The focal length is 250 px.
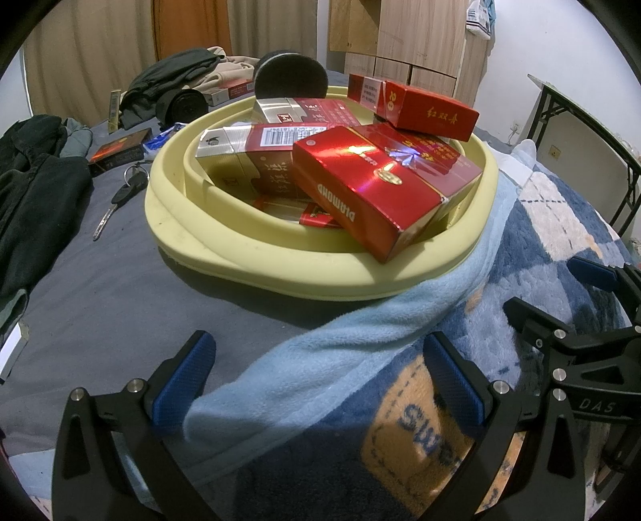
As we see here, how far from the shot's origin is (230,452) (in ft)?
0.223

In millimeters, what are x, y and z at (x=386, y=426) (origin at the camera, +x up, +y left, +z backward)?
(-66, -28, -82)

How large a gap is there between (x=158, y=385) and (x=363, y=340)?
0.249 ft

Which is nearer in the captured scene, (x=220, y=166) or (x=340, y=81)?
(x=220, y=166)

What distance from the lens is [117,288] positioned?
11.8cm

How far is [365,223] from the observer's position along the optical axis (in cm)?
8.1

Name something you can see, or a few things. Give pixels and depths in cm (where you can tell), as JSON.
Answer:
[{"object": "red box", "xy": [433, 114], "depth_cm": 9.0}, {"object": "key", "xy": [120, 200], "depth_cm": 16.1}, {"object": "DIAMOND pack", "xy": [373, 192], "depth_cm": 7.8}, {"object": "dark box", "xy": [116, 154]}, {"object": "pale yellow tray", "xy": [281, 277], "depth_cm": 9.0}, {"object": "dark round sponge puck", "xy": [291, 76], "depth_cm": 15.0}]

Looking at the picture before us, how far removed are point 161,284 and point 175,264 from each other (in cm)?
1.5

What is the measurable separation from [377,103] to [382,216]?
68 mm

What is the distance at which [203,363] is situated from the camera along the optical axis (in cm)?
9.0

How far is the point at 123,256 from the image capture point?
5.19 inches

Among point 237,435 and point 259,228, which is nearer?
point 237,435

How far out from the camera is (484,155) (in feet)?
0.500

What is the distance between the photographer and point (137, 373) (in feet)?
0.301

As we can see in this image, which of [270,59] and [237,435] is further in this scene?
[270,59]

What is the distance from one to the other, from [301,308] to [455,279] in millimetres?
74

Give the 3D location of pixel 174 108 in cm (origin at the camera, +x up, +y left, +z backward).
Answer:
(18.8, 17.2, -21.5)

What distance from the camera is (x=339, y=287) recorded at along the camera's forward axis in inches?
3.51
